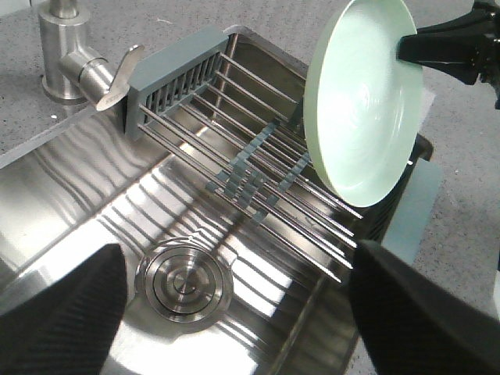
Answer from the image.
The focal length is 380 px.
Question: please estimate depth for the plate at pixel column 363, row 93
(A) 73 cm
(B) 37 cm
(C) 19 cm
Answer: (B)

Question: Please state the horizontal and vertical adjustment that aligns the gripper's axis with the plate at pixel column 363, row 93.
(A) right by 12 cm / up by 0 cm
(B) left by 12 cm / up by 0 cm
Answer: (A)

